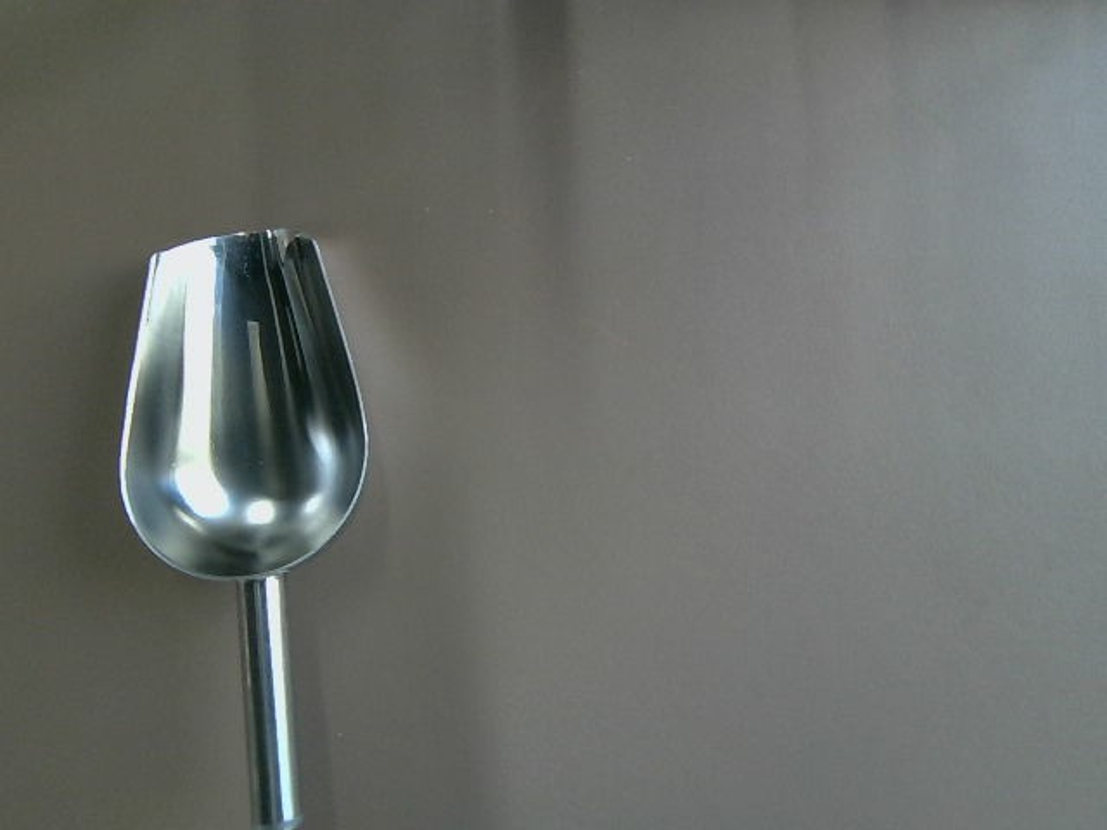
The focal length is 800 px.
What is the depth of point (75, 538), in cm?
35.5
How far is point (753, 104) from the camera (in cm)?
34.7
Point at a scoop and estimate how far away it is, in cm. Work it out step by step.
Location: (244, 457)
Edge pixels: (127, 511), (333, 536)
Span in the image = √((333 − 127)² + (536 − 511)²) = 208 px
Actual span ≈ 7.8 cm
Distance from the camera = focal length × actual span / span in the image = 800 × 7.8 / 208 = 30.0 cm
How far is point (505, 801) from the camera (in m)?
0.35
